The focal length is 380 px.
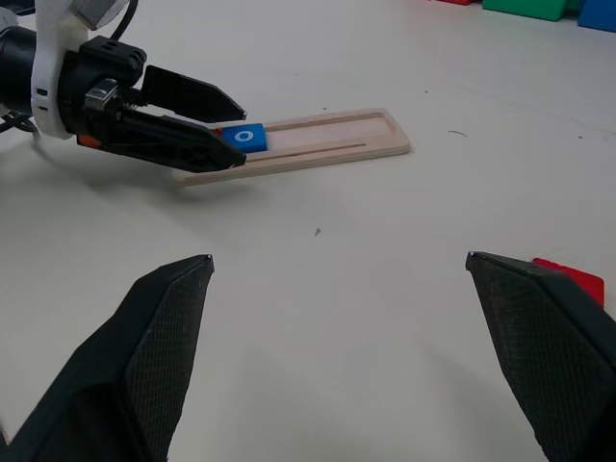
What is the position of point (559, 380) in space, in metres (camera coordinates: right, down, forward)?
(0.046, 0.027, 0.068)

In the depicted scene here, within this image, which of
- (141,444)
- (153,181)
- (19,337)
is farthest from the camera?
(153,181)

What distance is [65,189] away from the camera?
0.254 meters

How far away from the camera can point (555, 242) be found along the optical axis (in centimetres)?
20.5

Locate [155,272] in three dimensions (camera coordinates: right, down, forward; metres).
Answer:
(-0.032, 0.009, 0.083)

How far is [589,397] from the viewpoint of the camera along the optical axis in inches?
2.36

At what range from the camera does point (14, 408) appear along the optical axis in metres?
0.157

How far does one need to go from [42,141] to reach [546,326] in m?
0.351

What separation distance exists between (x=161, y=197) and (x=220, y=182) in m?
0.040

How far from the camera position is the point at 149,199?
0.799 ft

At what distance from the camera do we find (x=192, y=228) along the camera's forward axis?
224 millimetres

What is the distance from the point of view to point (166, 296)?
0.073 meters

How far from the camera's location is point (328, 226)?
22.3cm

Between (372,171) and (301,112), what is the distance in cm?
10.2

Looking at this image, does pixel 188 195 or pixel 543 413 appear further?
pixel 188 195

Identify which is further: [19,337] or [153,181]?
[153,181]

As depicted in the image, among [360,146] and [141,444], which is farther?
[360,146]

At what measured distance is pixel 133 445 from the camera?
0.060 m

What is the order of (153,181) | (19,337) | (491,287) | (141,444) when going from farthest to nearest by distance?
(153,181)
(19,337)
(491,287)
(141,444)

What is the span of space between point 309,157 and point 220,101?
0.079m

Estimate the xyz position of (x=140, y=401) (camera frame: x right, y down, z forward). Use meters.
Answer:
(-0.026, 0.028, 0.061)

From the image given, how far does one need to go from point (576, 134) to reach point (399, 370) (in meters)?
0.252
